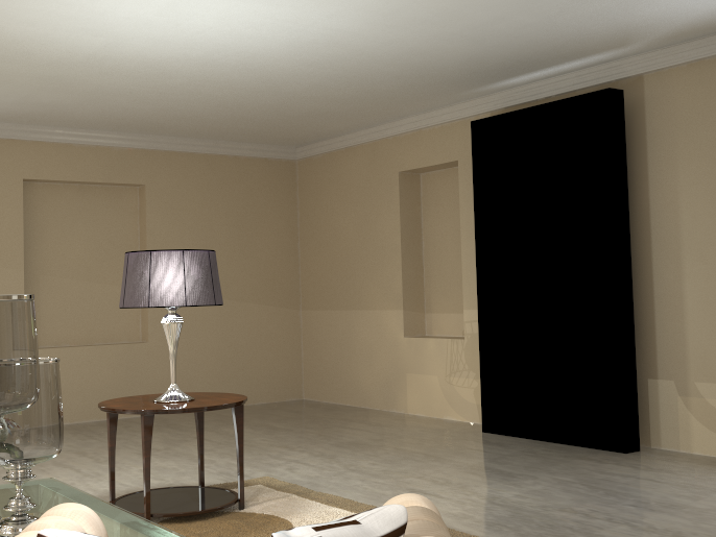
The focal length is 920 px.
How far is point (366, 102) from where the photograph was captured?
6743 millimetres

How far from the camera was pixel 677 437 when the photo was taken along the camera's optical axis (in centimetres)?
547

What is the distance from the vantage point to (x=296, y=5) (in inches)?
174

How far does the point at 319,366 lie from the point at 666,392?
3.60 meters

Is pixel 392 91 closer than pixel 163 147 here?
Yes

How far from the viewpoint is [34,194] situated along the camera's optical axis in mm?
7323

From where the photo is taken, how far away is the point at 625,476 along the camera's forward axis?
4.81 metres

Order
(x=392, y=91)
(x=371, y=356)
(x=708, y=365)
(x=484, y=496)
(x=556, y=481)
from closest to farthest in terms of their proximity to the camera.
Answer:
(x=484, y=496)
(x=556, y=481)
(x=708, y=365)
(x=392, y=91)
(x=371, y=356)

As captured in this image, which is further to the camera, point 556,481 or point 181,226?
point 181,226

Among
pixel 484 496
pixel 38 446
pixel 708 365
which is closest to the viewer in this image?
pixel 38 446

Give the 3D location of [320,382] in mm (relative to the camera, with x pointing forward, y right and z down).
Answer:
(8391, -338, 1029)

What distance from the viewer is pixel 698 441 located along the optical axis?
536 centimetres

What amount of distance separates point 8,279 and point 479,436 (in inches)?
147

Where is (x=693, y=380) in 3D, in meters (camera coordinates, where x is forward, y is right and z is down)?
(5.38, 1.92, 0.64)

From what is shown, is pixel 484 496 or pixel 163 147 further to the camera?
pixel 163 147

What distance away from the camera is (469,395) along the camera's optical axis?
22.5ft

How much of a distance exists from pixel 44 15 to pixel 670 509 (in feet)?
12.1

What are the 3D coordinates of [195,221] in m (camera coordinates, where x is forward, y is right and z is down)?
(8.01, -1.42, -0.41)

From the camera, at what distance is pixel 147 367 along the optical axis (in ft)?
25.3

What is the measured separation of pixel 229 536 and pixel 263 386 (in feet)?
15.3

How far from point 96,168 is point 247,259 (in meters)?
1.60

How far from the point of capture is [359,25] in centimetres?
479

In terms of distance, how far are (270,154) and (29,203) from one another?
7.34 feet
